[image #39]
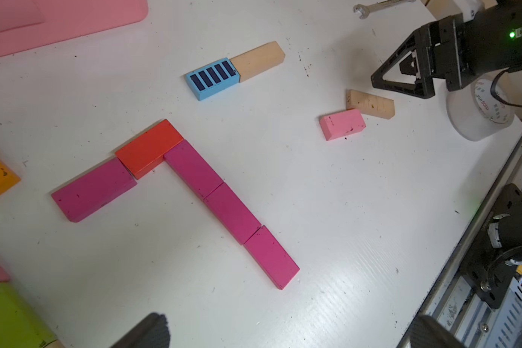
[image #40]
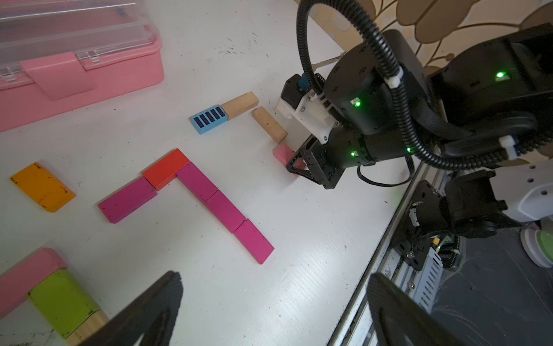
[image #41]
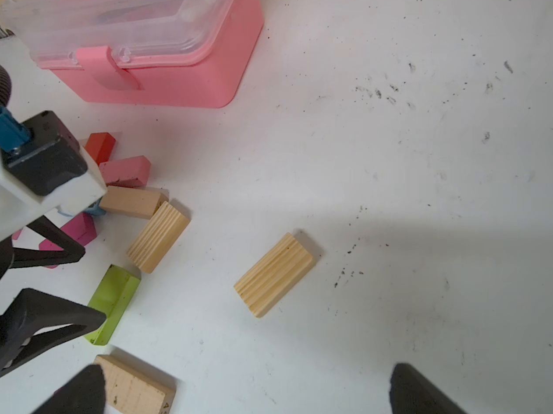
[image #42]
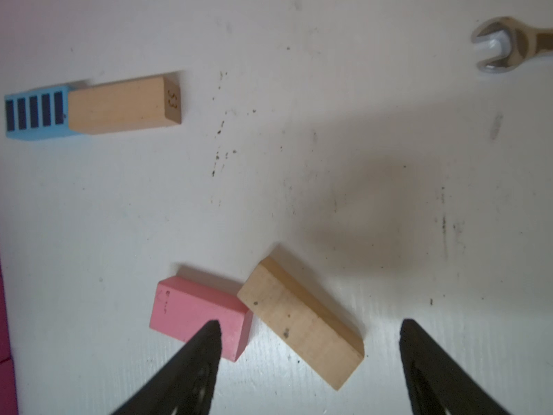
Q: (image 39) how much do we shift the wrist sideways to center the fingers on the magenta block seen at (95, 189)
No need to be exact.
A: 18 centimetres to the left
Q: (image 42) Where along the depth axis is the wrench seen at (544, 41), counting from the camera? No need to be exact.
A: 12 centimetres
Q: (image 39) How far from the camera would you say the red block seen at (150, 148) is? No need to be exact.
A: 26 centimetres
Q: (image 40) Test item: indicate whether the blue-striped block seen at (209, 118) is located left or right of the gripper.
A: Left
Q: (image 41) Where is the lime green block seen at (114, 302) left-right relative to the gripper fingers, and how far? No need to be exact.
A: 12 centimetres to the left
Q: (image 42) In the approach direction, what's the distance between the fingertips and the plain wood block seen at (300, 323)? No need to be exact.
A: 3 centimetres
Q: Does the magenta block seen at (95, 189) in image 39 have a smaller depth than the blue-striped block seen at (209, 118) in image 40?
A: Yes
